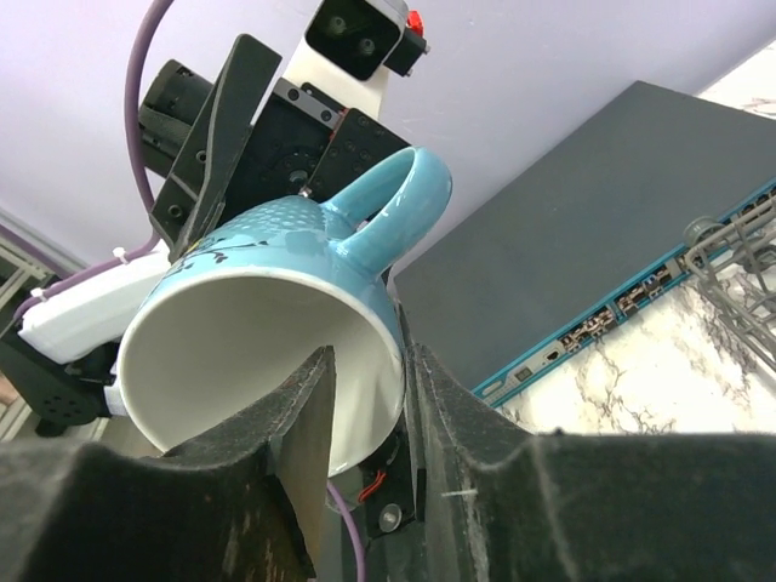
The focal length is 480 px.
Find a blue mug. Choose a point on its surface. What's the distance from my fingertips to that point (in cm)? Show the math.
Where the fingertips would meet: pixel (372, 357), depth ≈ 14.9 cm
Blue mug: pixel (216, 309), depth ≈ 16.4 cm
Forward = object depth - fingertip depth = 16.4 - 14.9 = 1.5 cm
Right of the fingertips ≈ -5.5 cm
Down from the fingertips ≈ -1.4 cm
Straight-line distance = √(forward² + right² + down²) = √(1.5² + (-5.5)² + (-1.4)²) = 5.9 cm
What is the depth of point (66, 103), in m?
0.586
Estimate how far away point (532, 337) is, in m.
0.494
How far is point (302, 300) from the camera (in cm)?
18.3
